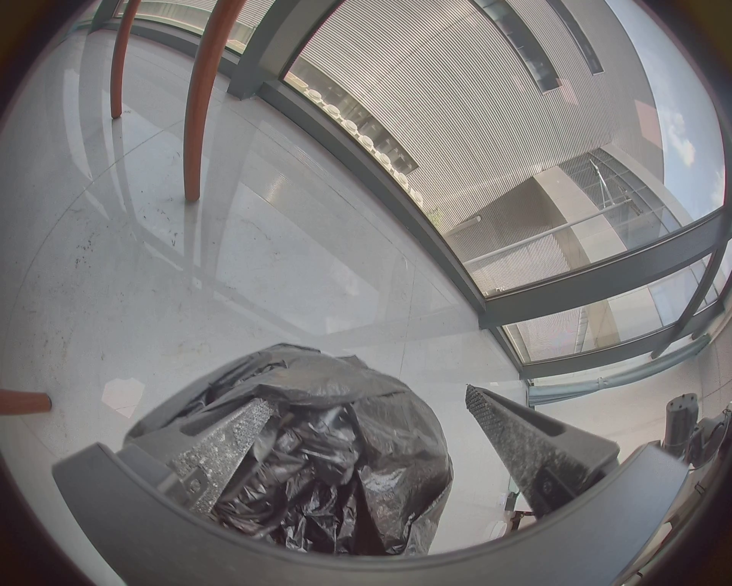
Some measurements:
How far apart are point (x=301, y=233) and point (x=505, y=286) in real space, point to point?
1: 53.3 centimetres 2: 102.3 centimetres
2
Which is nearer in depth, point (x=283, y=140) or point (x=505, y=286)?
1: point (x=505, y=286) 2: point (x=283, y=140)
2
What depth would a depth sensor at the camera report for point (x=301, y=233)?
1: 43.3 centimetres 2: 82.7 centimetres
1
Camera distance of point (x=505, y=239)?
1: 318.0 centimetres 2: 33.7 centimetres 3: 71.3 centimetres 4: 150.5 centimetres
3
Find the depth of point (x=233, y=205).
1: 32.8 centimetres 2: 16.6 centimetres
1
